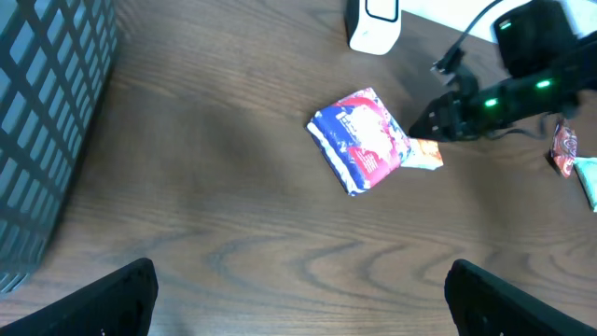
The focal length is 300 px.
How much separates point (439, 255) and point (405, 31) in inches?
18.48

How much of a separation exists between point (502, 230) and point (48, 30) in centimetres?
68.5

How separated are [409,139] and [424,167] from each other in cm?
7.1

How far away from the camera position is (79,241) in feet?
1.070

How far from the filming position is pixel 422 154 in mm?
514

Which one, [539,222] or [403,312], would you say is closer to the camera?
[403,312]

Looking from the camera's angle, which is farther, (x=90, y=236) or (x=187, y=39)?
(x=187, y=39)

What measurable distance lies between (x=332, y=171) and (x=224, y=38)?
0.897 feet

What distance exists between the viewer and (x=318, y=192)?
0.449 meters

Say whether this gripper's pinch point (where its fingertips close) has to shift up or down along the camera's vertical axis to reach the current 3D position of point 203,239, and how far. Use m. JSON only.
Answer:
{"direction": "down", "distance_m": 0.054}

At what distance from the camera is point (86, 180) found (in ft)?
1.142

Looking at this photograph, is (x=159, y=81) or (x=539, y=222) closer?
(x=159, y=81)

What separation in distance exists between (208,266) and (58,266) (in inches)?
5.97

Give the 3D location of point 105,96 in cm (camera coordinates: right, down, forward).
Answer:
(-25.1, -9.3, 38.8)

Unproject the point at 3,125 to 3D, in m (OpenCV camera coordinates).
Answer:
(-0.184, -0.027, 0.186)

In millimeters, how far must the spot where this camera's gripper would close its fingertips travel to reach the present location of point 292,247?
321

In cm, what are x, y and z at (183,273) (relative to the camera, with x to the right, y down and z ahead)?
(-13.6, 12.2, 35.2)

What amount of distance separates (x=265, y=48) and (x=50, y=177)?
35.6cm

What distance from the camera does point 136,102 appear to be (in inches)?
15.74

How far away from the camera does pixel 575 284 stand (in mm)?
575

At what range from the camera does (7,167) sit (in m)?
0.202

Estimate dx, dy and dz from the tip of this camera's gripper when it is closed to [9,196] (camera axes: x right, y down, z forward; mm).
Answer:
(-205, -14, 117)

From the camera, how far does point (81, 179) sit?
0.346 meters

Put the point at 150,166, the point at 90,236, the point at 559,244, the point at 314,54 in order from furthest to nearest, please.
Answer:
1. the point at 559,244
2. the point at 314,54
3. the point at 150,166
4. the point at 90,236

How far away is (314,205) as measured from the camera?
44.0cm

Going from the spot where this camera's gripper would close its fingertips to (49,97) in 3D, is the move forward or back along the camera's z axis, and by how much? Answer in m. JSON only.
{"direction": "forward", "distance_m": 0.140}

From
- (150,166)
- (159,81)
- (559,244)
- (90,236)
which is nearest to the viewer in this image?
(90,236)
